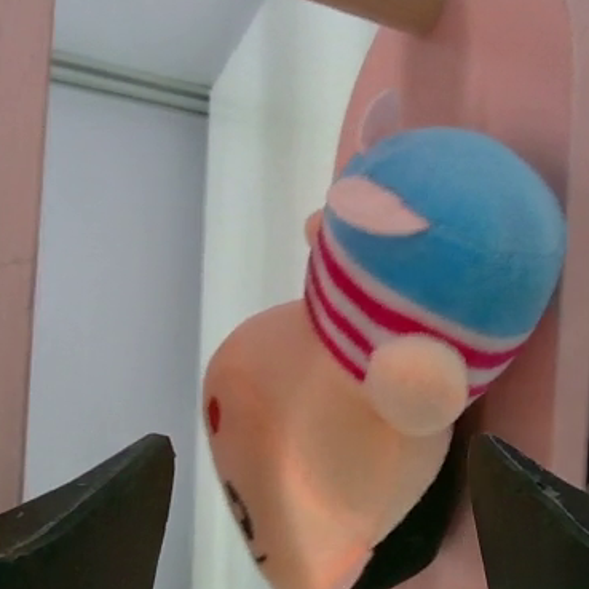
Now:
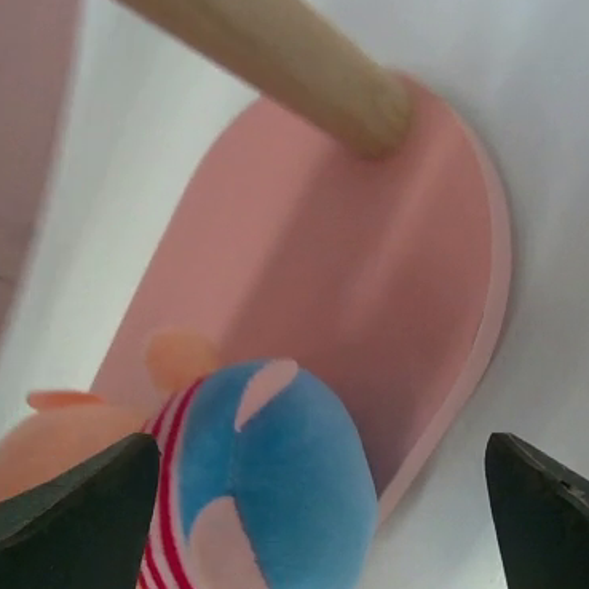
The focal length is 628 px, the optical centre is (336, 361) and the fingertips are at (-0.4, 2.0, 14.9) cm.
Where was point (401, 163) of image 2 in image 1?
[454, 7]
